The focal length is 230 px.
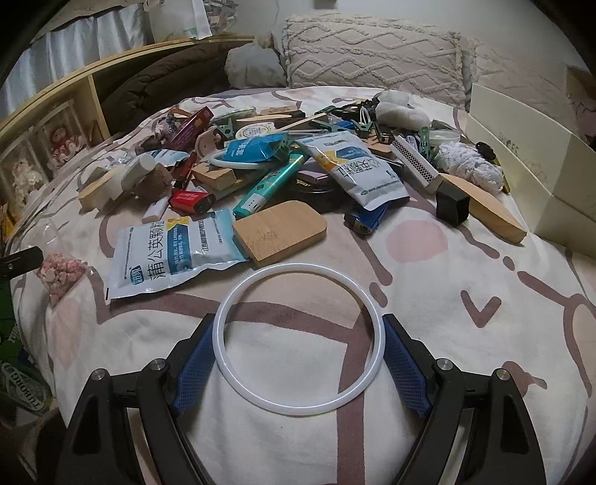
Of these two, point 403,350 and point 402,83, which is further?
point 402,83

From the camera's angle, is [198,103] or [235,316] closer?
[235,316]

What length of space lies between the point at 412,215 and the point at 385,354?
11.1cm

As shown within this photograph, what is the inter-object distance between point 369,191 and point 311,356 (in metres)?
0.118

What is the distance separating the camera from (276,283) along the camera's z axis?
0.390ft

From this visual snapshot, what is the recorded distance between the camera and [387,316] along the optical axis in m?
0.100

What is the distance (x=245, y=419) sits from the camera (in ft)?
0.231

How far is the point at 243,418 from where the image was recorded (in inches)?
2.79

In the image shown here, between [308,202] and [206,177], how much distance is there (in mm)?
90

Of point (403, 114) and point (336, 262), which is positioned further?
point (403, 114)

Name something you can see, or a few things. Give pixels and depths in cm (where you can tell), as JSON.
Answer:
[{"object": "white box", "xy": [532, 156]}, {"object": "white medicine sachet", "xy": [171, 253], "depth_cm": 12.7}, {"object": "wooden block", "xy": [279, 227], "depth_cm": 14.2}, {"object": "white ring", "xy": [298, 338]}, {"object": "black cube", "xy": [452, 205], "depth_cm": 13.6}, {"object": "teal tube", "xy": [268, 186], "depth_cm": 16.5}]

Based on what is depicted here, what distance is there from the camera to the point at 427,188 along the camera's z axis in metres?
0.169

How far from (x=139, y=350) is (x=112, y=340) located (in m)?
0.025

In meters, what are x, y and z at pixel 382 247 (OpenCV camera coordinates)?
(0.051, -0.006, 0.136)

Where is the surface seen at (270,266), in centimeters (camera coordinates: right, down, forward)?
(-1.6, 0.5, 12.5)

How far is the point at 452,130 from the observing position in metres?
0.212

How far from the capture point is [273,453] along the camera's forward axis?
0.061 meters

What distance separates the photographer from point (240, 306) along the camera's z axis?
4.34 inches
